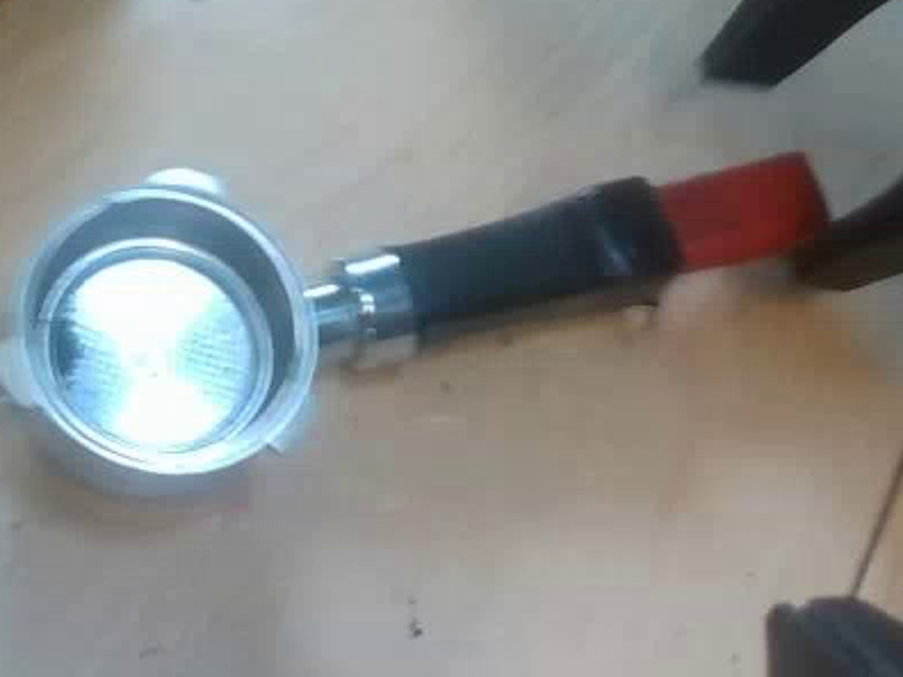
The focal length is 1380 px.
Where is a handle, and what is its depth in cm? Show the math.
Pixel: (600, 247)
Opposite edges: (411, 305), (672, 228)
Apparent size = sqrt((672 - 411)**2 + (305 - 228)**2) = 272 px
True size ~ 6.4 cm
Distance from the camera = focal length * true size / apparent size = 1380 * 6.4 / 272 = 32.5 cm
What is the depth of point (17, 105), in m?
0.340
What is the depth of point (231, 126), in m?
0.351
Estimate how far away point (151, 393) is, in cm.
28.8
